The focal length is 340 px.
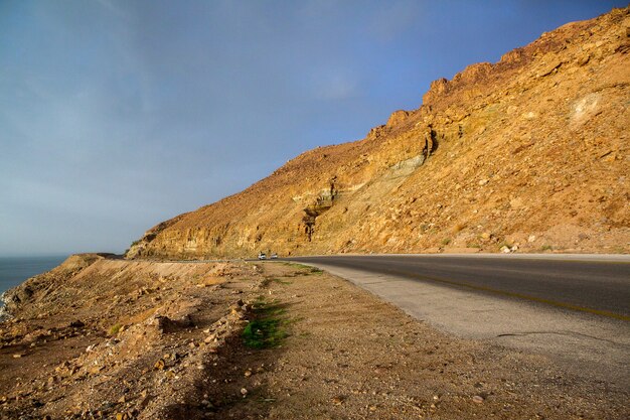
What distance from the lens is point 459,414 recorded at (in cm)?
287

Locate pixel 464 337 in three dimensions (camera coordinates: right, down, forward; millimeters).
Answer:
(2166, 1852, 4891)

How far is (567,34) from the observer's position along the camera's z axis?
50.1 m

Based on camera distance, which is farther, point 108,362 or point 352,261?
point 352,261

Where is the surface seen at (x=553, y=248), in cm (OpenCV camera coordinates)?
(1179, 189, 1672)

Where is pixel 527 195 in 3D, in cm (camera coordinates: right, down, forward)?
(1364, -90, 2162)

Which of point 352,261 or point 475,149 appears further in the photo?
point 475,149

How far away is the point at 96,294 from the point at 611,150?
46.5 m

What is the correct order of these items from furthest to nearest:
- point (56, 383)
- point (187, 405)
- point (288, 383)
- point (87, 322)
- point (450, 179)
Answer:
1. point (450, 179)
2. point (87, 322)
3. point (56, 383)
4. point (288, 383)
5. point (187, 405)

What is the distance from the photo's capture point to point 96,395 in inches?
161

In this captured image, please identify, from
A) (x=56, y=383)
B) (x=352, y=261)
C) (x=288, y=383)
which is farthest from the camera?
(x=352, y=261)

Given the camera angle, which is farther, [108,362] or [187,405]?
[108,362]

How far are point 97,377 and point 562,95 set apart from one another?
3376 centimetres

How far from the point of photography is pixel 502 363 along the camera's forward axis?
3885 mm

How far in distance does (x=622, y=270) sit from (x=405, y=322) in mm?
7532

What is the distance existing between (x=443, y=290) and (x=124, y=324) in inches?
419

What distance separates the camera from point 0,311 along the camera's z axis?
134 ft

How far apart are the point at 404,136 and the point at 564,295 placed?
4155cm

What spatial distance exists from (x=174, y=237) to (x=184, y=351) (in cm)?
7745

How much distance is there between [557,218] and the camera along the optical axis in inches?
733

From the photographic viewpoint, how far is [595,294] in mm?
6645

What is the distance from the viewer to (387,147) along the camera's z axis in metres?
48.0

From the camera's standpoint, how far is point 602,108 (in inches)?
891
